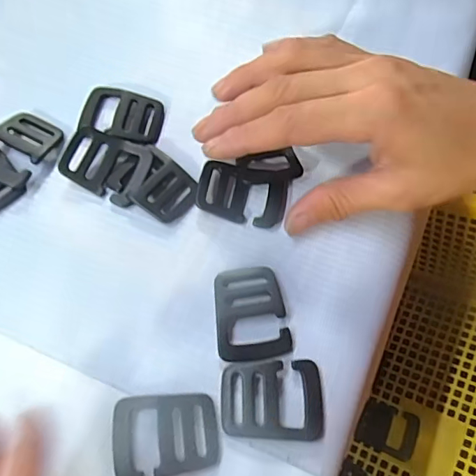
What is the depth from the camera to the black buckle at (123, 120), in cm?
25.7
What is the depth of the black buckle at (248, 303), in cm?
21.7
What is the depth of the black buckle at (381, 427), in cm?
35.3
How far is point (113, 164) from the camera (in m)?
0.238
